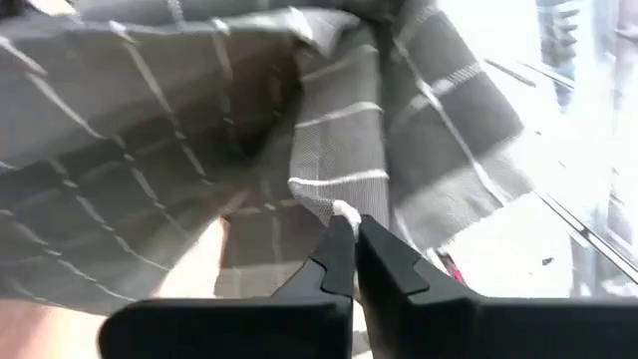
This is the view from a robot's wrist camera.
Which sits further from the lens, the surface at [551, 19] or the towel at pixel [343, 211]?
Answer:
the surface at [551, 19]
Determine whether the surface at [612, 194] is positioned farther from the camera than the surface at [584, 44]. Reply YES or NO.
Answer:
YES
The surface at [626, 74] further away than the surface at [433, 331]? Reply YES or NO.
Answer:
YES
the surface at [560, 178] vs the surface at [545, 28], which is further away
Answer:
the surface at [560, 178]
